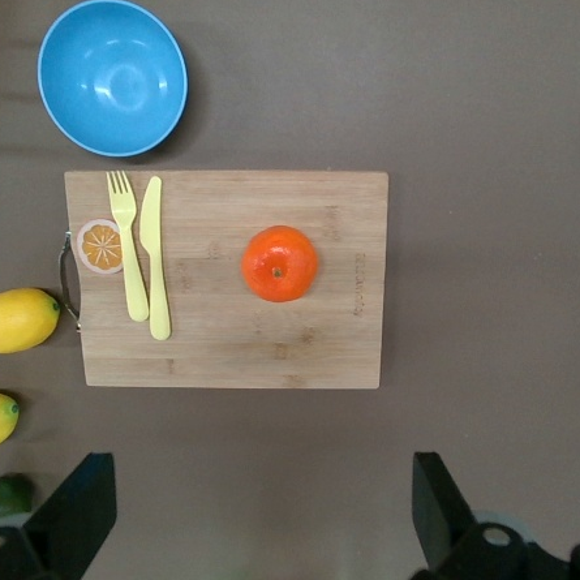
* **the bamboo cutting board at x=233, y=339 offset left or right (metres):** 0.06 left
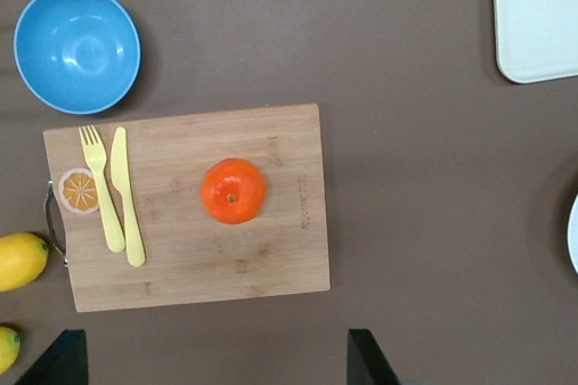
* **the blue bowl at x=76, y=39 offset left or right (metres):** 0.19 left
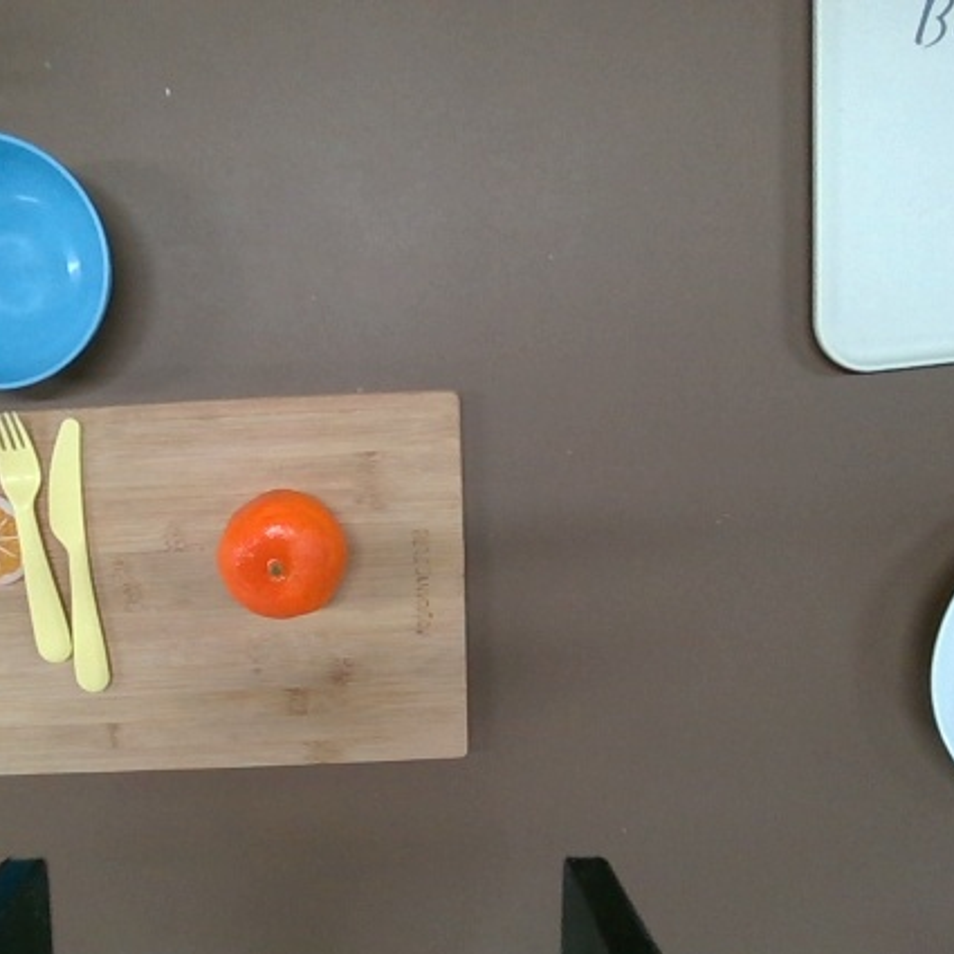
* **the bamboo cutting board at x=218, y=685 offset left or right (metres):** 0.08 left
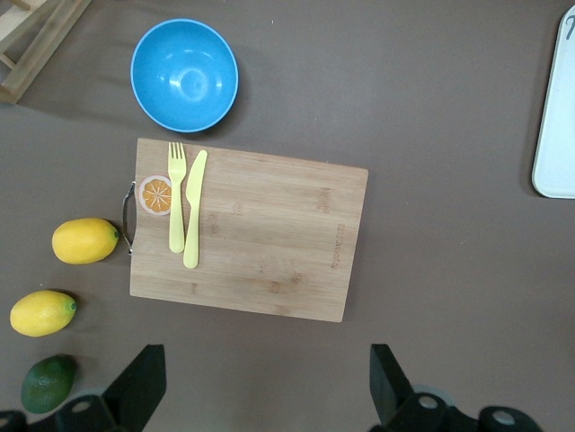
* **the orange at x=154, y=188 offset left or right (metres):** 0.18 left
